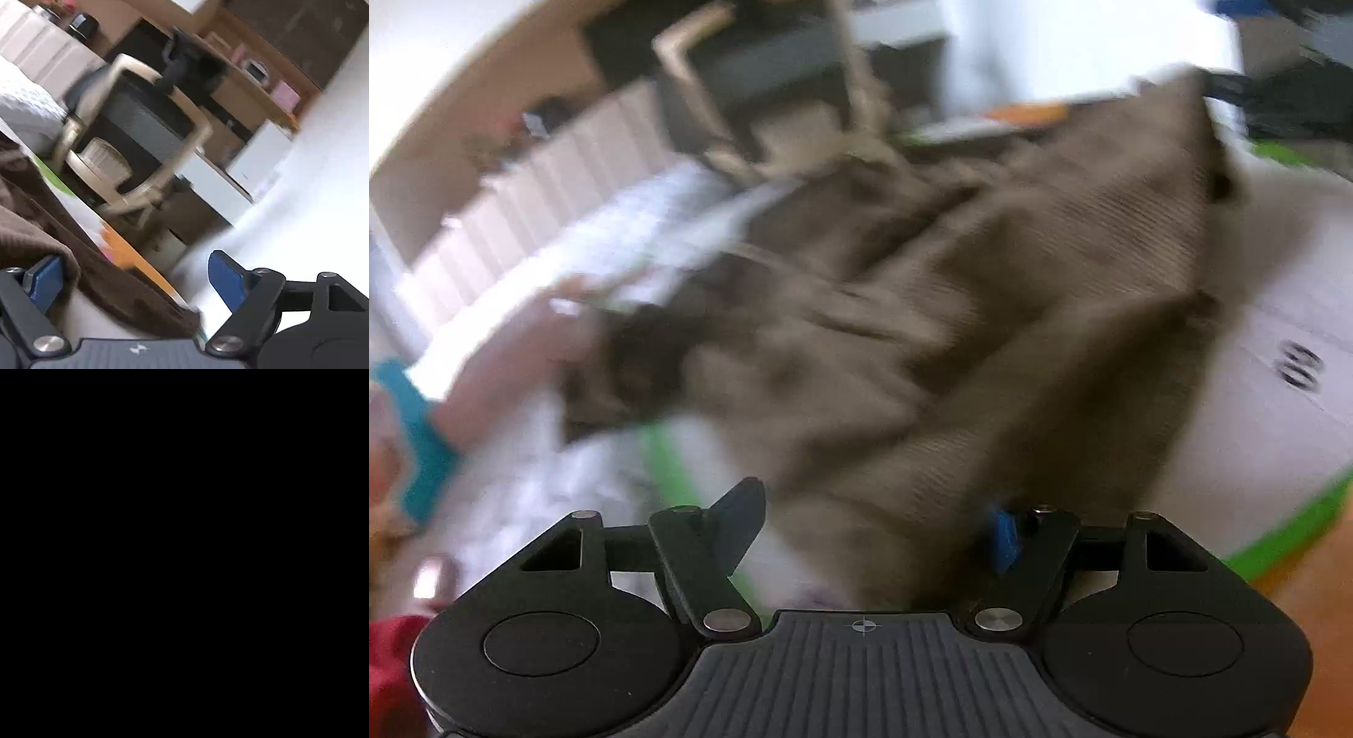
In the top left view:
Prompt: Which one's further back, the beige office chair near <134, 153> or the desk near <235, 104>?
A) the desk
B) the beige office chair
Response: A)

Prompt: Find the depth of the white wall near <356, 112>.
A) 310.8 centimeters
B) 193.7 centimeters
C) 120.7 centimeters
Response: C)

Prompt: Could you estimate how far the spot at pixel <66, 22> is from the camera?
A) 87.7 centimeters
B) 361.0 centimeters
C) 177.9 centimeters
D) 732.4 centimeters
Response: C)

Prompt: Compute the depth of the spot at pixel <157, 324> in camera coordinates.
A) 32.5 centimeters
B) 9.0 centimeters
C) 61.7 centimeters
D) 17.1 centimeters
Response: A)

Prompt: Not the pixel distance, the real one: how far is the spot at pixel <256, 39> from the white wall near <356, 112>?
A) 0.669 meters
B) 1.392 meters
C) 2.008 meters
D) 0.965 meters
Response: D)

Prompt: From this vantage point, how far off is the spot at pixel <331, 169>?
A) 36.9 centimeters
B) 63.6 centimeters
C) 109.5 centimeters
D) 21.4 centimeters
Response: C)

